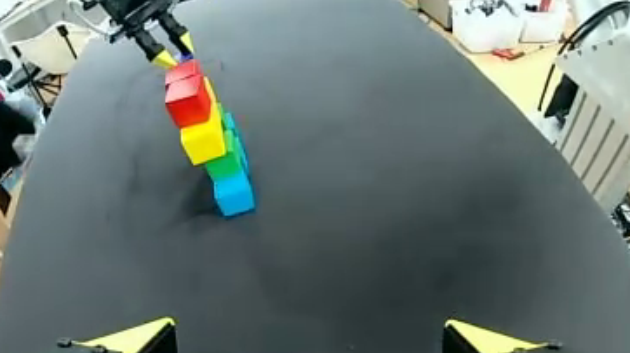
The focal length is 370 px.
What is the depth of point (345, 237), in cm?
31.8
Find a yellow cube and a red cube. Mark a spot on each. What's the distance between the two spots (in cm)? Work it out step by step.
Yellow cube: pixel (204, 139), depth ≈ 29.7 cm
Red cube: pixel (188, 98), depth ≈ 27.9 cm
Difference in the image plane ≈ 3.4 cm
Depth difference = 29.7 − 27.9 = 1.8 cm
Distance = √(difference in the image plane² + depth difference²) = √(3.4² + 1.8²) = 3.8 cm
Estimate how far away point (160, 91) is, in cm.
51.8
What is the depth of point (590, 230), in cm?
27.8
